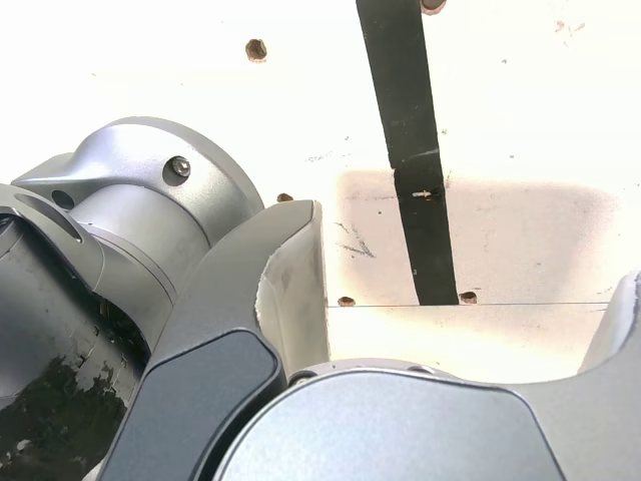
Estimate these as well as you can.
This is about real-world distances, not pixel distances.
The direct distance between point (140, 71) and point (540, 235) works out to 184 mm.
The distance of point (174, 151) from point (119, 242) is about 46 mm.
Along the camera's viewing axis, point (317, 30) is 138 mm out.
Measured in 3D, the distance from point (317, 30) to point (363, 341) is 172 mm.
